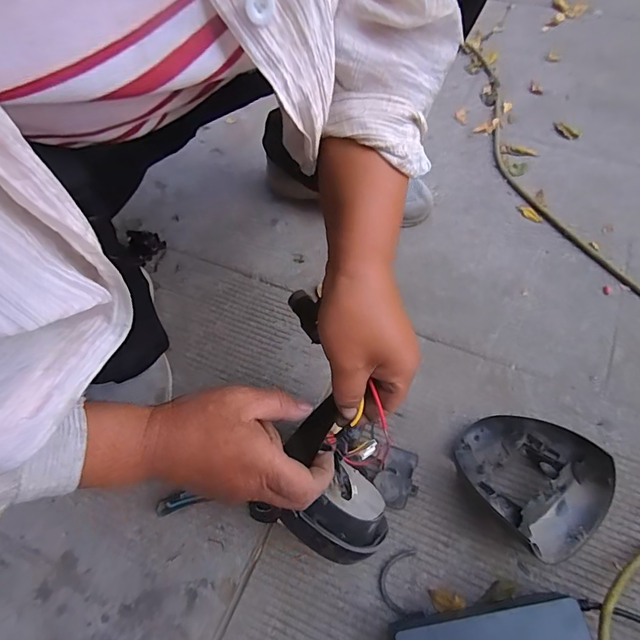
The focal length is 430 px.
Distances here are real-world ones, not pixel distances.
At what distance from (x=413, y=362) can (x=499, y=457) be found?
21.9 centimetres

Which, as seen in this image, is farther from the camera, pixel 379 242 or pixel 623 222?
pixel 623 222

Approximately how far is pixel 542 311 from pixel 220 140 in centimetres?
57.3

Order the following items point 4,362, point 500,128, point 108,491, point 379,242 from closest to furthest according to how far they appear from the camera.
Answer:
point 4,362 → point 379,242 → point 108,491 → point 500,128

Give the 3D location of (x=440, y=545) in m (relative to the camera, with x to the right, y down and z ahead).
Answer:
(0.121, 0.225, 0.406)

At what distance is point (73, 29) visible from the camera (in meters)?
0.163

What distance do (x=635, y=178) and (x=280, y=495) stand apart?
0.695 m

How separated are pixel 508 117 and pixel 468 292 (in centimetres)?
35.9

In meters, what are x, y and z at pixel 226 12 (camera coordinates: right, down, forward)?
(-0.038, -0.123, 0.187)

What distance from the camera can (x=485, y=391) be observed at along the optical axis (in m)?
0.486

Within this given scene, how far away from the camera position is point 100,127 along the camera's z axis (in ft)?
0.678

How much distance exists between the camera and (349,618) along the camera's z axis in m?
0.380

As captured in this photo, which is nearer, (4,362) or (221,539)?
(4,362)

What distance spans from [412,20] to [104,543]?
20.32 inches

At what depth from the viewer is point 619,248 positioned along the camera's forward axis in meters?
0.583

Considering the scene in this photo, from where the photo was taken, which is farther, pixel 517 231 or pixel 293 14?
pixel 517 231

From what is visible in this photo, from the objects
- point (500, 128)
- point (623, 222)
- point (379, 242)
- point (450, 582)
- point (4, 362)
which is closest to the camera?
point (4, 362)

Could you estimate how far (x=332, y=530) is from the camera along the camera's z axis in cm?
33.1

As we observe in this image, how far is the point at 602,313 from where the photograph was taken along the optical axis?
526 mm

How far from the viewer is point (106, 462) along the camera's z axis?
275mm

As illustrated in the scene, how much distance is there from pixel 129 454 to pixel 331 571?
0.243 metres

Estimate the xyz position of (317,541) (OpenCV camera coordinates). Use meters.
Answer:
(-0.002, 0.180, 0.332)

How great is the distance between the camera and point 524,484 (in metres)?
0.429
